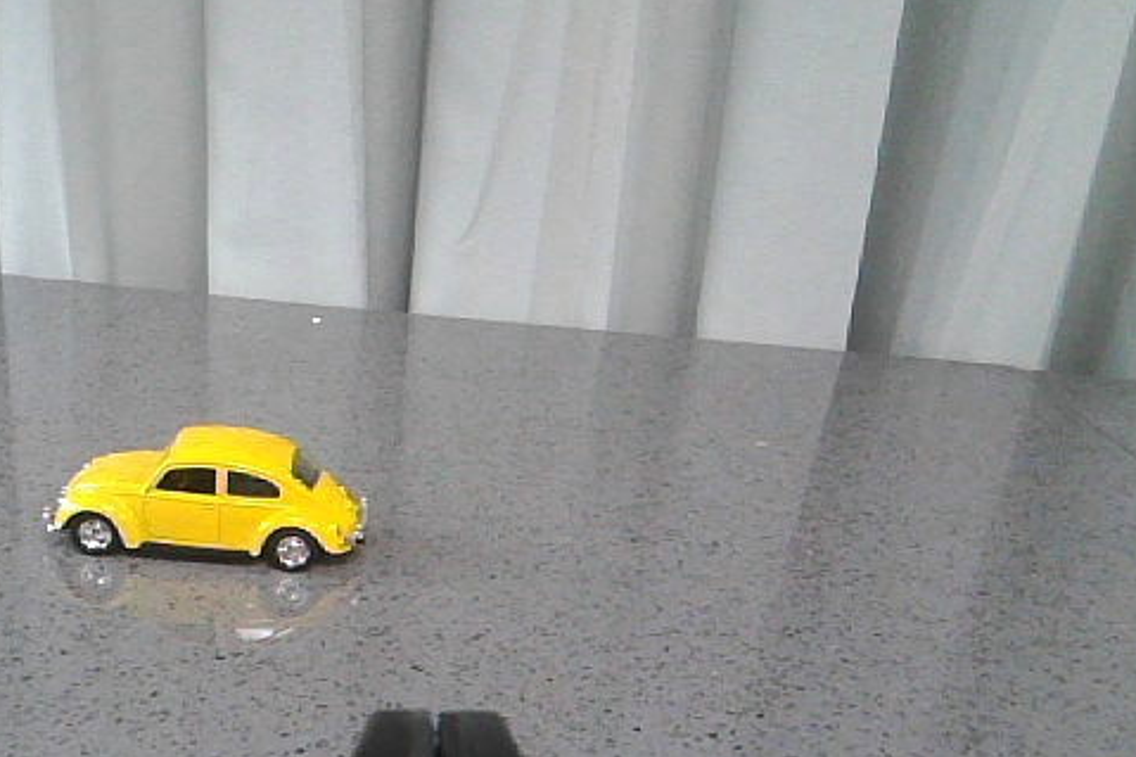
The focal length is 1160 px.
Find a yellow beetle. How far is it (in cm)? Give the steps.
Position in the image: (233, 487)
Endpoints: (70, 482), (365, 507)
Size in the image = √((365 - 70)² + (507 - 482)²) = 296 px
Real size ≈ 10.4 cm
Depth = focal length × real size / size in the image = 1160 × 10.4 / 296 = 40.8 cm
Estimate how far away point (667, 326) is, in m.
0.761
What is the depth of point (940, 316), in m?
0.734
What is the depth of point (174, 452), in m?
0.408
